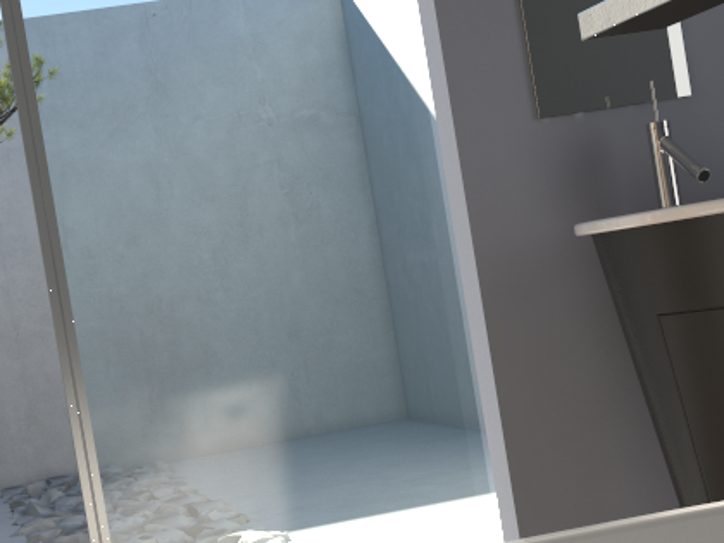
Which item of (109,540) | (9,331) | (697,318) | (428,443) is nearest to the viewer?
(697,318)

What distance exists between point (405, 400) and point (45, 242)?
86cm

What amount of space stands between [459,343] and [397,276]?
0.20 meters

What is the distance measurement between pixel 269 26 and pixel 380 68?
10.3 inches

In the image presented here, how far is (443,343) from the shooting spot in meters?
3.41

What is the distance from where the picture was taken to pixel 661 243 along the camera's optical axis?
2835 mm

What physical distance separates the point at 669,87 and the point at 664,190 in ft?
0.91

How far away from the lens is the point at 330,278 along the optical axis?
3.34m

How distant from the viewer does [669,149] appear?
326 centimetres

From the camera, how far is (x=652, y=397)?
9.80 feet

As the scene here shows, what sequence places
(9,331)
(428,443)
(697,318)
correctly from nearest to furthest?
(697,318) → (428,443) → (9,331)

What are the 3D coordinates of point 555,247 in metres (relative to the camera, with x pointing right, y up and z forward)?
(0.41, 0.05, 3.36)

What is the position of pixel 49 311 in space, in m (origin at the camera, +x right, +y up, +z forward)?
(-1.85, -0.23, 8.92)

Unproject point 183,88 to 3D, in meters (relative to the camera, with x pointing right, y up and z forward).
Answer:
(-0.38, 0.39, 3.27)

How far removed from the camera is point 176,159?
3.25 meters

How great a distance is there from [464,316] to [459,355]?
3.5 inches

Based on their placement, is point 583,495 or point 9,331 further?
point 9,331

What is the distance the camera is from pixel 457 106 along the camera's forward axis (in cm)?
332

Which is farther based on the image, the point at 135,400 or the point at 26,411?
the point at 26,411

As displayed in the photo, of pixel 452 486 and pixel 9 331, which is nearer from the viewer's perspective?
pixel 452 486

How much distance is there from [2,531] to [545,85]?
15.0 ft

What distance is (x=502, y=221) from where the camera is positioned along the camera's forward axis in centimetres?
333

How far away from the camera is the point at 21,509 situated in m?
7.56
